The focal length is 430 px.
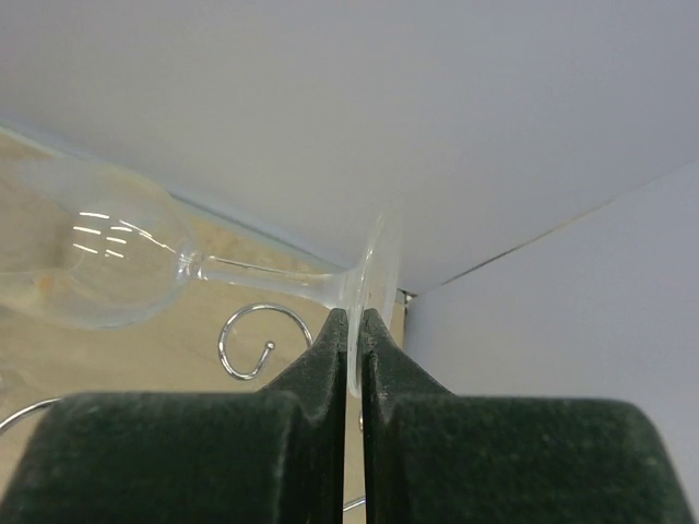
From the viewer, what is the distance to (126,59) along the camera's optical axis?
1.429 feet

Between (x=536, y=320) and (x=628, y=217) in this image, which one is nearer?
(x=628, y=217)

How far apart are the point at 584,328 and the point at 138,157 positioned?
1.976ft

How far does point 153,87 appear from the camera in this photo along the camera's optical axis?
1.515ft

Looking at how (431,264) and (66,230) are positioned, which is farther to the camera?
(431,264)

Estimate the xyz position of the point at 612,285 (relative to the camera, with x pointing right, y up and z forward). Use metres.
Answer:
(0.304, -0.021, 0.505)

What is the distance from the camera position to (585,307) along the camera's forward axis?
523 millimetres

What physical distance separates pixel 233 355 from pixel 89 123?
0.336 m

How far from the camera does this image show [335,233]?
671mm

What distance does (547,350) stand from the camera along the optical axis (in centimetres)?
54.6

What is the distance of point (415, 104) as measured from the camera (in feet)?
1.501

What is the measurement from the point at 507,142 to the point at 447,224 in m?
0.166

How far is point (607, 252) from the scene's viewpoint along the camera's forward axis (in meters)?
0.524

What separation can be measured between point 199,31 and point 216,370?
1.273 feet

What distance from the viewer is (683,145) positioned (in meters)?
0.463

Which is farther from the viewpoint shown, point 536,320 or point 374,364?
point 536,320

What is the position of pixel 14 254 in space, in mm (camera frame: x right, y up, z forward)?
(-120, 5, 149)
